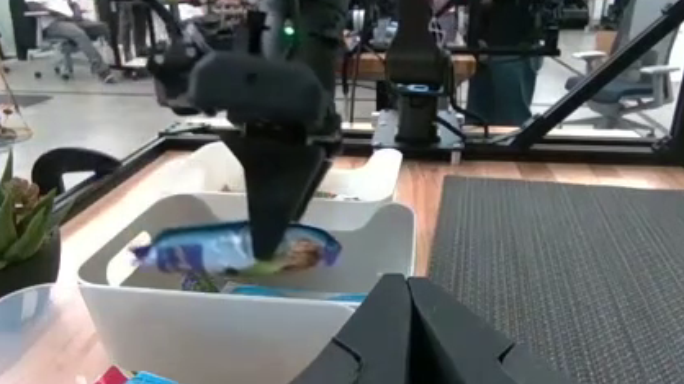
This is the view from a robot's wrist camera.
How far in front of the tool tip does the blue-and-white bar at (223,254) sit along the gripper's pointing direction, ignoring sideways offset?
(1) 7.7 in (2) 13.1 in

(1)

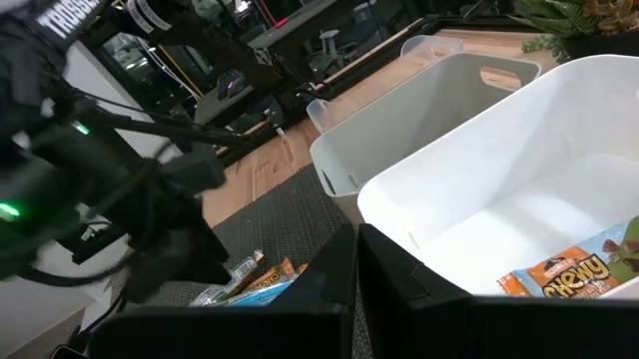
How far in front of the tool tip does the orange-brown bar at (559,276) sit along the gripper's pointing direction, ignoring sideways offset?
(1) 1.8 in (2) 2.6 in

(2)

